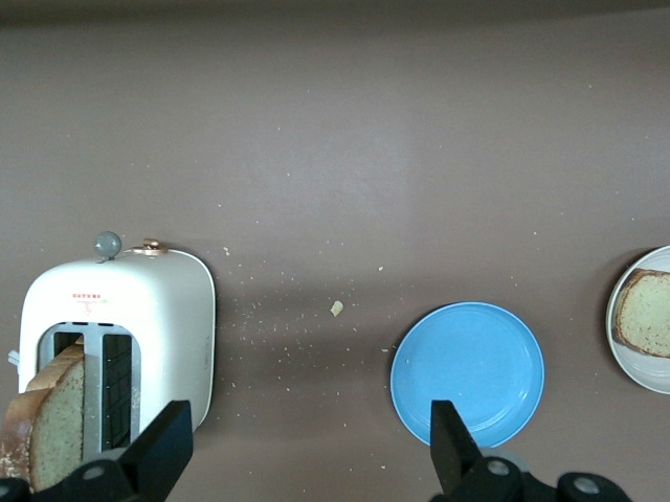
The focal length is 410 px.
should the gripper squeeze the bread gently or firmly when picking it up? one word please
gently
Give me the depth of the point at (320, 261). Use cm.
Approx. 51.5 cm
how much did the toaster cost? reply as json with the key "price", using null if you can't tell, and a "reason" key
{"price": null, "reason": "can't tell the price from a photo"}
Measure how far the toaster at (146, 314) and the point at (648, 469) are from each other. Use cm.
Approx. 67.5 cm
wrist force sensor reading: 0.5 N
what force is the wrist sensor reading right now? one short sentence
the wrist force sensor reads 0.5 N.
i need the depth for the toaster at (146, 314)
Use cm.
Approx. 35.0 cm
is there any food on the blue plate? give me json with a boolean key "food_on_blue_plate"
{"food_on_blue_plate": false}
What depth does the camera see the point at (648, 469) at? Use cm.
Approx. 55.7 cm
